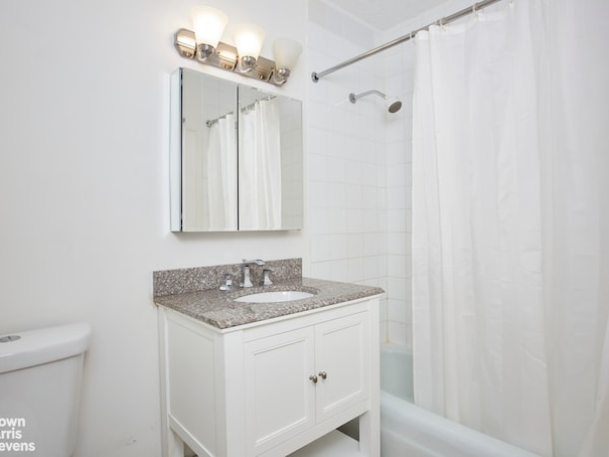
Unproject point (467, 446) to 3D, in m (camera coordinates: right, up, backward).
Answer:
(0.58, -0.77, -1.24)

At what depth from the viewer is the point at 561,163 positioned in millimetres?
1294

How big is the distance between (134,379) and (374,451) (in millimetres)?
988

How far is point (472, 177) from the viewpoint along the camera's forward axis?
1.50 m

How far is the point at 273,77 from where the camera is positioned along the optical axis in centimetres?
174

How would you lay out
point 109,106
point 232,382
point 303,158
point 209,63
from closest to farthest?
point 232,382 < point 109,106 < point 209,63 < point 303,158

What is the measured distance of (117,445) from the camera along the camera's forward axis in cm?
128

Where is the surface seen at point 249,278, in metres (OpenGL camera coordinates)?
(-0.25, -0.22, -1.59)

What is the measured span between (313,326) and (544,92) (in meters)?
1.24

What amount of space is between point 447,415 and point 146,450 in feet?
4.07

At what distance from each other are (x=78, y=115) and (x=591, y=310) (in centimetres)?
193

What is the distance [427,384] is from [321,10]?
2.04 m

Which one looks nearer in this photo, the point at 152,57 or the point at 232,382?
the point at 232,382

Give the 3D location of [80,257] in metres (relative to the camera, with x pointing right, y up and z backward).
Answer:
(-0.77, -0.10, -1.22)

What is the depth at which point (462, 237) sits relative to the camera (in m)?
1.53

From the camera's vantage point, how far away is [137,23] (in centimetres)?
135

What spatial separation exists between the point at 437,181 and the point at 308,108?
2.63ft

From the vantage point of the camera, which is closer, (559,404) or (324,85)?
(559,404)

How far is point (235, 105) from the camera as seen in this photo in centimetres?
156

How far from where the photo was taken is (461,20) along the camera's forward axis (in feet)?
6.27

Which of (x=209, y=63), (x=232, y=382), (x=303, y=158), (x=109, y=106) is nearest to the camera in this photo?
(x=232, y=382)

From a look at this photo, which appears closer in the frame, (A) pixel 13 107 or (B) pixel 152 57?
(A) pixel 13 107

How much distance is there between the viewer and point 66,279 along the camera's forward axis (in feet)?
3.92
